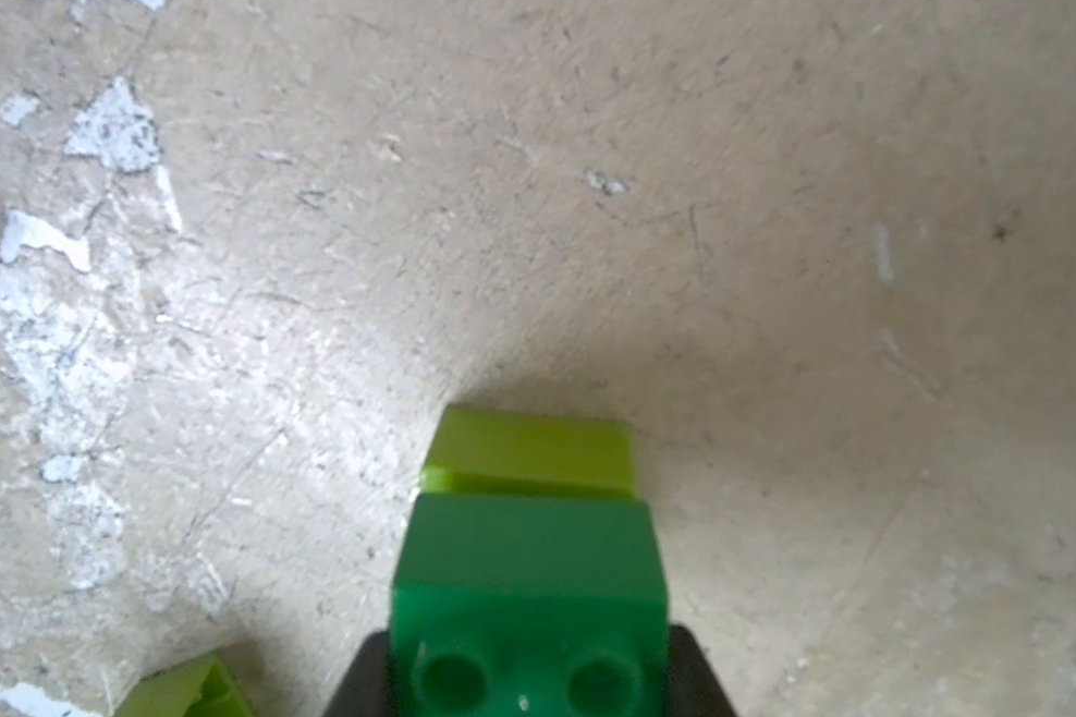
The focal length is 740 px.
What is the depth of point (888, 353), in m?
0.117
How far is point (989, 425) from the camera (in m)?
0.119
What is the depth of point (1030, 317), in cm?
11.5
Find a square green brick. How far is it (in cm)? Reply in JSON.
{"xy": [533, 580], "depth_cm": 8.4}
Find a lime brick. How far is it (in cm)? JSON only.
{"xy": [489, 453], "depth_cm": 11.1}
